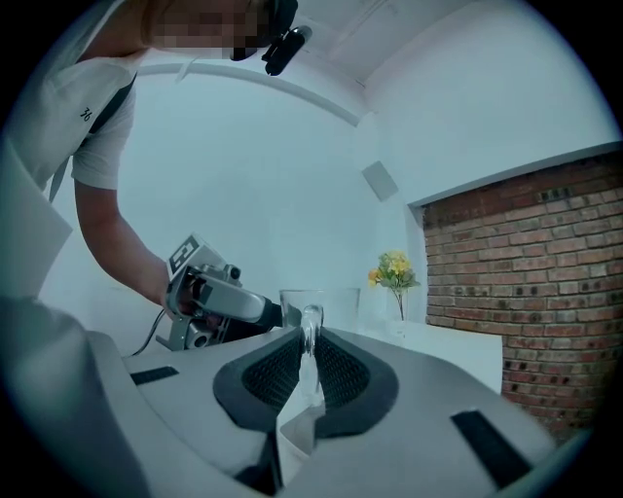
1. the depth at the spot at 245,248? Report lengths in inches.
18.9 inches
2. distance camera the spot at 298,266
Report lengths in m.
0.564 metres
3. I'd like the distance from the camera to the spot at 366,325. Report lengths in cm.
62.9 centimetres
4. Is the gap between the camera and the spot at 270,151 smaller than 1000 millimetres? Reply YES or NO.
YES
